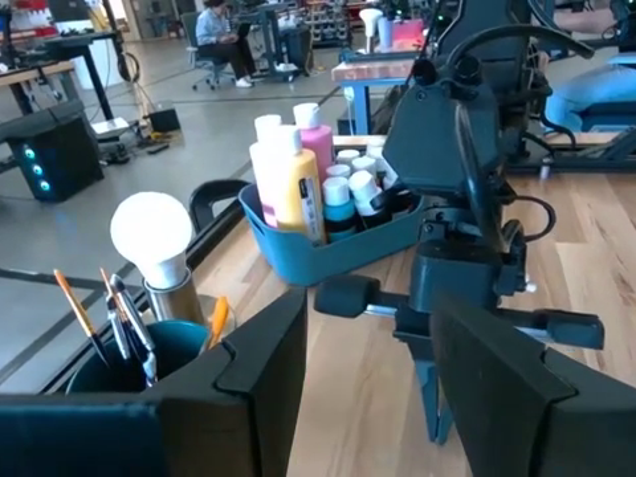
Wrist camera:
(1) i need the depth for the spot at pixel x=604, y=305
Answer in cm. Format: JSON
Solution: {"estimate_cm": 38.0}
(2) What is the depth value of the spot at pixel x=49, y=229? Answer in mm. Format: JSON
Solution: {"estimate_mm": 2779}
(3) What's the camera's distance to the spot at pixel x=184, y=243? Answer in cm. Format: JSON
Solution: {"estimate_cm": 34.0}
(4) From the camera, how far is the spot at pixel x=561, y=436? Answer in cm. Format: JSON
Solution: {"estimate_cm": 5.5}
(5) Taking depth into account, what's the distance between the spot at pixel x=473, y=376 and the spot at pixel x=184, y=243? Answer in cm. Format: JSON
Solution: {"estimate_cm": 29.3}
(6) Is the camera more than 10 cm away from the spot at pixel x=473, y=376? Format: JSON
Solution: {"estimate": false}
